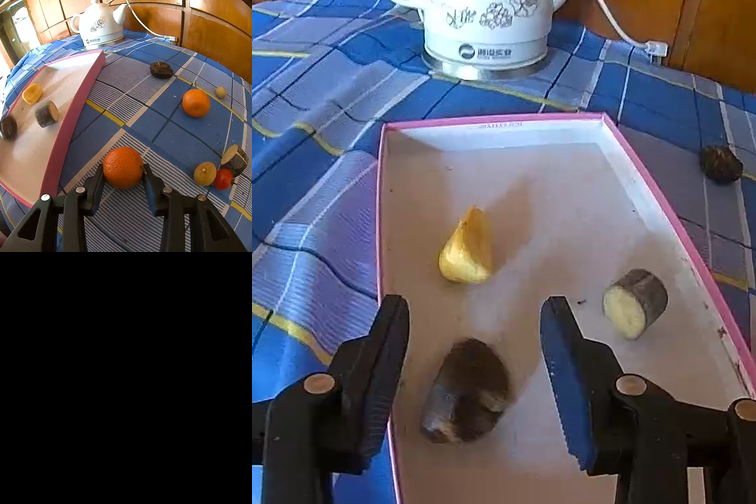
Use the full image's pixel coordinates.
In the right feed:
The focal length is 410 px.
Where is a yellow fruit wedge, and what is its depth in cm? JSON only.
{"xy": [467, 247], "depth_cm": 21.5}
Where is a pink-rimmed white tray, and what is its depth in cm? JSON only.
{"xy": [662, 201], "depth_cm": 25.9}
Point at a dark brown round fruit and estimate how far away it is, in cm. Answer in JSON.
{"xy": [467, 390], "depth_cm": 16.6}
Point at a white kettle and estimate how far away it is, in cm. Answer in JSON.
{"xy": [488, 1], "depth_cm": 37.4}
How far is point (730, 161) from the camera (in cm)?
32.1
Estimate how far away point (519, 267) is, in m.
0.249
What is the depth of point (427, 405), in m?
0.168
